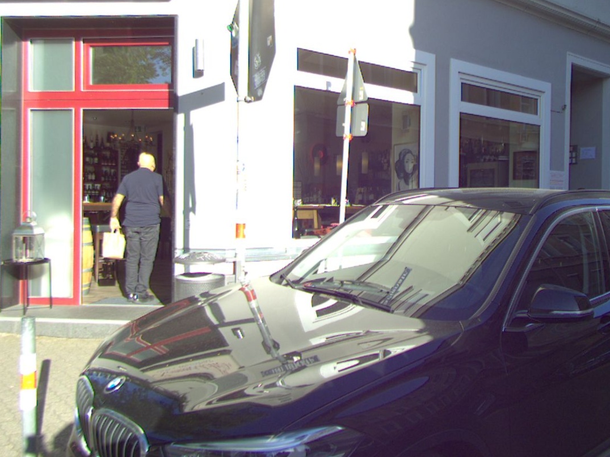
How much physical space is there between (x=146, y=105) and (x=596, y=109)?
348 inches

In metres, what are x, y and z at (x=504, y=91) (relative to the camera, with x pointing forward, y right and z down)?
(9.56, 3.50, -2.31)

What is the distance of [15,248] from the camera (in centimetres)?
645

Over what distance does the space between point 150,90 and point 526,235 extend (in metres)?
4.84

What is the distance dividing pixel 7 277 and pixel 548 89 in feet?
27.4

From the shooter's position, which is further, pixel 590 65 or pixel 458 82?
pixel 590 65

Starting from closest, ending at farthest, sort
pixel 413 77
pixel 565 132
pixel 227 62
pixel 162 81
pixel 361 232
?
pixel 361 232
pixel 227 62
pixel 162 81
pixel 413 77
pixel 565 132

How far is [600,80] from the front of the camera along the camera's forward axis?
10.8 metres

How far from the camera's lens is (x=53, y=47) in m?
6.49

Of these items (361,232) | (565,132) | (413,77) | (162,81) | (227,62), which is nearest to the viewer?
(361,232)

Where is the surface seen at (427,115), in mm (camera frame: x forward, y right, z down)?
(7602, 1697, -1489)

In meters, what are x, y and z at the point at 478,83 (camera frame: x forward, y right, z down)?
(8.56, 2.72, -2.18)

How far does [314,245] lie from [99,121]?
41.3 feet

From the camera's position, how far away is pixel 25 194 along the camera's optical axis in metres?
6.51

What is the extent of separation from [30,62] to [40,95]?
0.38 metres

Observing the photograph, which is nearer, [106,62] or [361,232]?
[361,232]

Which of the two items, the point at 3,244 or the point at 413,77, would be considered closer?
the point at 3,244

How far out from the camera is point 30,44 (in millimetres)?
6474

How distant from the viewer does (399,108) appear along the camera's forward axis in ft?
26.4

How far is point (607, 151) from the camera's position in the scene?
10676mm

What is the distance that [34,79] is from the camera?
21.3ft

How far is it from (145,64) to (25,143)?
2336 millimetres

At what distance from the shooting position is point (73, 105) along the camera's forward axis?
21.0 ft
